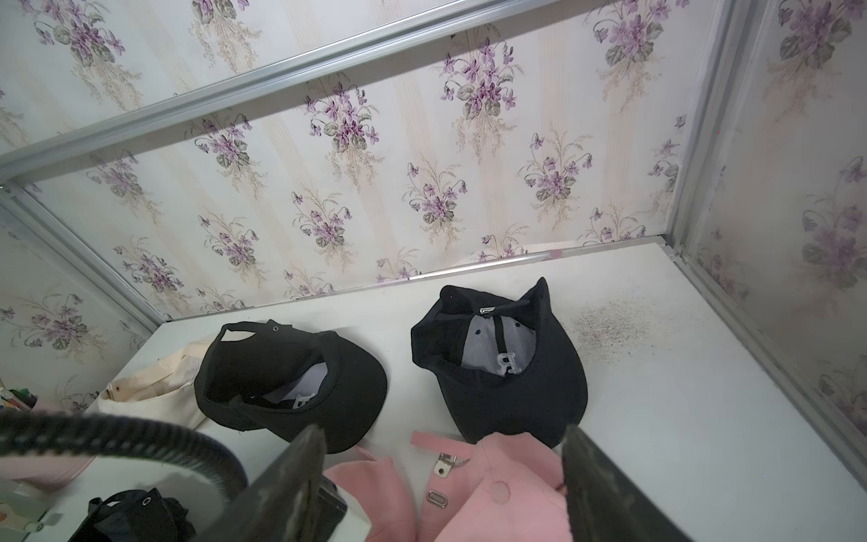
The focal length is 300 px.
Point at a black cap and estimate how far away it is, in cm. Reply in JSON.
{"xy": [531, 396], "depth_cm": 36.8}
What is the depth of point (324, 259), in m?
0.665
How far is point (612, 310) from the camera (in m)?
0.470
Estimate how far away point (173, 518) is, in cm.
36.1
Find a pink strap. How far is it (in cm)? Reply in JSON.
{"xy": [435, 443], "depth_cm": 38.1}
